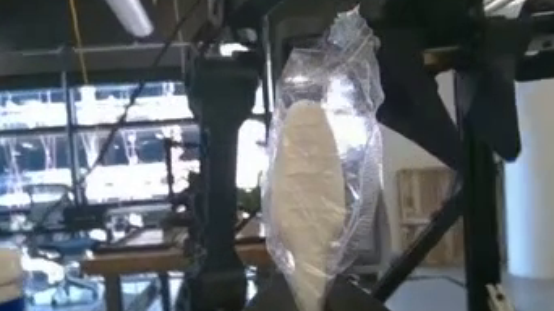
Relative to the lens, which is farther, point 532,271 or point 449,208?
point 532,271

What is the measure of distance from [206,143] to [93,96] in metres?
4.239

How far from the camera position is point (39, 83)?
14.747ft

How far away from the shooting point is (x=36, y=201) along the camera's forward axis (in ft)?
14.387

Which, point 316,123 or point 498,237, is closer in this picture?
point 316,123

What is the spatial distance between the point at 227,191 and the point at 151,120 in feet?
12.845

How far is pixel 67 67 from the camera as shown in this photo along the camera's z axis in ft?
14.840

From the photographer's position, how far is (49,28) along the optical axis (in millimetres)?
4526

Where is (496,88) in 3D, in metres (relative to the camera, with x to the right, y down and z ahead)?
(0.120, -0.036, 0.294)

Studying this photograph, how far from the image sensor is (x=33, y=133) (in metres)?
4.452

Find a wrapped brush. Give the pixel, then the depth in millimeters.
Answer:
(308, 206), 100 millimeters

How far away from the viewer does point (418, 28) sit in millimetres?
310

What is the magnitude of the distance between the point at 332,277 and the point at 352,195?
1.7 cm

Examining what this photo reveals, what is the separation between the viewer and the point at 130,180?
434.6 cm

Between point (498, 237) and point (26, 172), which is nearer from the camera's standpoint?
point (498, 237)

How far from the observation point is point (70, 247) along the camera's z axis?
4.031m

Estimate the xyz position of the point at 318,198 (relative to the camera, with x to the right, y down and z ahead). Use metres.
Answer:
(0.008, 0.008, 0.101)

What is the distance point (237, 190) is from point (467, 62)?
37.0 centimetres
